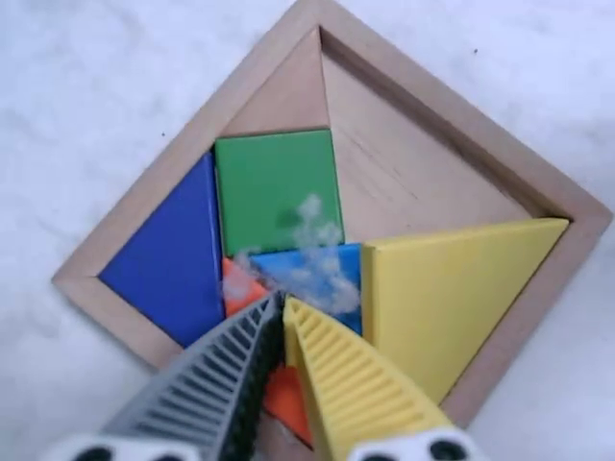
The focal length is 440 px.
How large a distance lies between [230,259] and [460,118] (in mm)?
79

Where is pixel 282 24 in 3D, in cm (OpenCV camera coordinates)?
(-0.4, -5.9, 12.9)

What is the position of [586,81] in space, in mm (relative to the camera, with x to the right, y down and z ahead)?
(89, -44, 134)

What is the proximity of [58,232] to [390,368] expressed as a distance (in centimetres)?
9.8

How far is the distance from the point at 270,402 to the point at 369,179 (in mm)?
71

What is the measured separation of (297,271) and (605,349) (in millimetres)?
93

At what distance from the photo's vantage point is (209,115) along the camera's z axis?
0.128 meters

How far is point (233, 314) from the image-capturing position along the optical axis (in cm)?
11.7

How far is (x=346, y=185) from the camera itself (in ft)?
0.433

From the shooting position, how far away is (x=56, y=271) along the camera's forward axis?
0.123 m

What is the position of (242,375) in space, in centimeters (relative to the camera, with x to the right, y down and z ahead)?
(-1.2, 3.3, 9.7)

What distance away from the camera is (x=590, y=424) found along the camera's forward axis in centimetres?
12.8

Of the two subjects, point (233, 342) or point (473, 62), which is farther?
point (473, 62)

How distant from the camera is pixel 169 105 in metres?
0.129

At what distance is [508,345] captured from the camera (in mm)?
125

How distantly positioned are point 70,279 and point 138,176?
0.112 feet

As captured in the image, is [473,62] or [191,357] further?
[473,62]

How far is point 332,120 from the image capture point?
133 mm

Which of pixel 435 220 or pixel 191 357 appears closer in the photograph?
pixel 191 357

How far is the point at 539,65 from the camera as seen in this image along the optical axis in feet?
0.438

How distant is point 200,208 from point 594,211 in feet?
0.376
